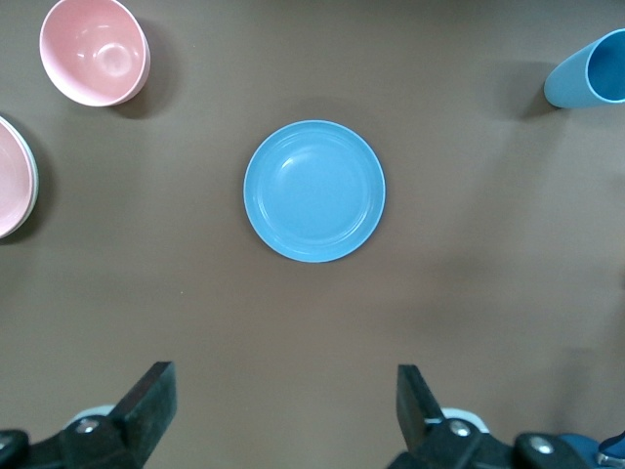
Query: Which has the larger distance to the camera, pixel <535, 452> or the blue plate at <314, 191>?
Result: the blue plate at <314, 191>
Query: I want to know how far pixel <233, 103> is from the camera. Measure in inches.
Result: 21.1 in
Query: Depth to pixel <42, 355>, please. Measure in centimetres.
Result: 60.7 cm
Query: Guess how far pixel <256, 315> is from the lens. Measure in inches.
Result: 23.1 in
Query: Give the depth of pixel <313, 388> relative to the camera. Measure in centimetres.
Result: 60.4 cm
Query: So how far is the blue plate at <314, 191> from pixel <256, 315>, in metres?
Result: 0.211 m
